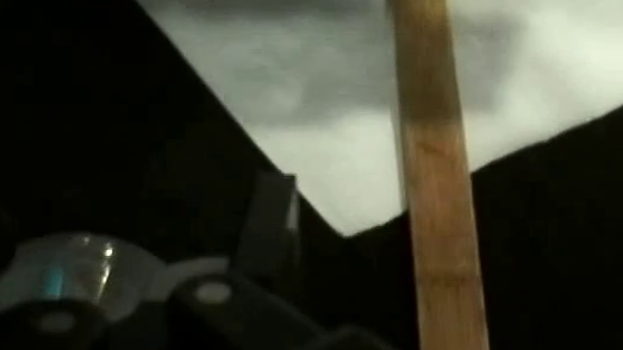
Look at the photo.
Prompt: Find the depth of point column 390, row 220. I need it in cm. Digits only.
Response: 26.4

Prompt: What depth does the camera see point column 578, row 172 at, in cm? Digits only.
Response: 25.1

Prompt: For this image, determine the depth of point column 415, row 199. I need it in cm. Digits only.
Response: 24.7

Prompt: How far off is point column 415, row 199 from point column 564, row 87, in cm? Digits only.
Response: 5.2

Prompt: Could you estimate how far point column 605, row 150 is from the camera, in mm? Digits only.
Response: 247

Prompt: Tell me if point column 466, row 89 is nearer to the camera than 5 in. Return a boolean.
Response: false

